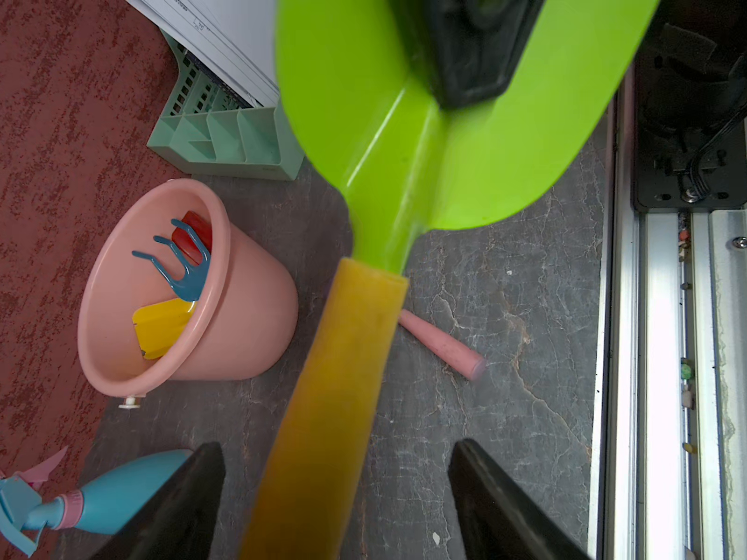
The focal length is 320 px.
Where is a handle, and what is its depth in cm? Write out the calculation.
Position in the image: (313, 467)
Edges: (288, 406), (370, 431)
Span in pixels = sqrt((370 - 288)^2 + (431 - 406)^2) = 86 px
Actual span: about 1.9 cm
Distance = focal length * actual span / span in pixels = 320 * 1.9 / 86 = 7.1 cm
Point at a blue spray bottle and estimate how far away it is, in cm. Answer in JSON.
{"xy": [95, 508], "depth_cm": 33.4}
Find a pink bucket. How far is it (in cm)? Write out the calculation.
Position in the image: (239, 331)
Edges: (165, 183), (196, 379)
Span in pixels = sqrt((196 - 165)^2 + (379 - 183)^2) = 198 px
Actual span: about 20.8 cm
Distance = focal length * actual span / span in pixels = 320 * 20.8 / 198 = 33.6 cm
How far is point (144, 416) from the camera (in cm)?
52.4
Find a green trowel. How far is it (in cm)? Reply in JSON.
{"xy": [360, 47], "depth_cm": 6.2}
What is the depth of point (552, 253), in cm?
32.4
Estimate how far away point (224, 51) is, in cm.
44.9
